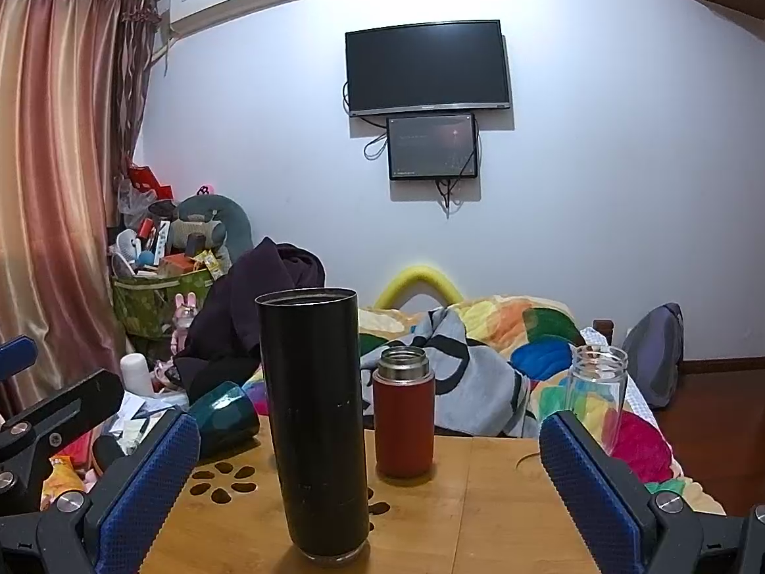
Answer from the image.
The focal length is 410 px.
The 3D distance between the shorter red bottle at pixel column 402, row 382 and the black cup at pixel column 310, row 359 comes to 0.158 m.
The real-world width of the shorter red bottle at pixel column 402, row 382 is close to 0.057 m.
The black cup at pixel column 310, row 359 appears at a camera distance of 0.230 m.
